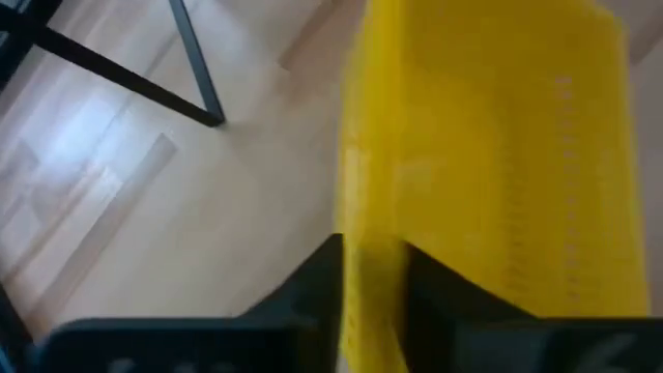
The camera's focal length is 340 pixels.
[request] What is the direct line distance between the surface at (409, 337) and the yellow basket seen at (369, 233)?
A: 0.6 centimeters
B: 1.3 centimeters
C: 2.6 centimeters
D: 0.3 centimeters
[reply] C
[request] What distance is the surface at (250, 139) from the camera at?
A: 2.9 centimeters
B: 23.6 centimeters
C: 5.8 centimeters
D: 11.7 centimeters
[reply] B
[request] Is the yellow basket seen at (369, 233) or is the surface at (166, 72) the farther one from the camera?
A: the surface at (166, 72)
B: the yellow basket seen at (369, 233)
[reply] A
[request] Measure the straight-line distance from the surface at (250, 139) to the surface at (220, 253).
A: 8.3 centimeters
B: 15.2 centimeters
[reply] A
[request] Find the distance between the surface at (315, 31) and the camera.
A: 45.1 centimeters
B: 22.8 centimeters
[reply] B
